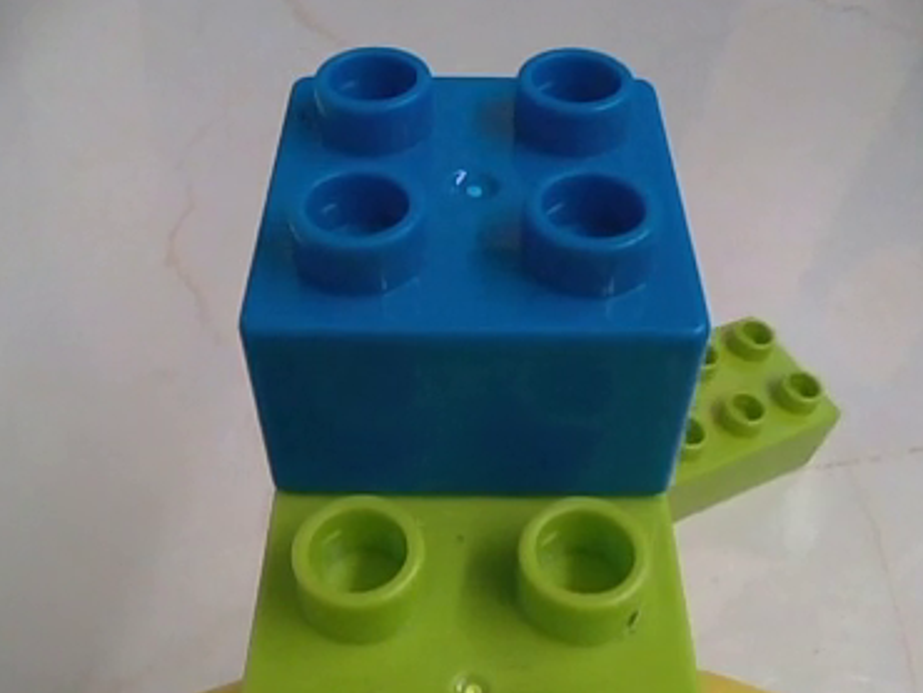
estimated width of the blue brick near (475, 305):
3.1cm.
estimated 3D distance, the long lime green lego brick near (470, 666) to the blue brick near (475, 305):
2.4cm.
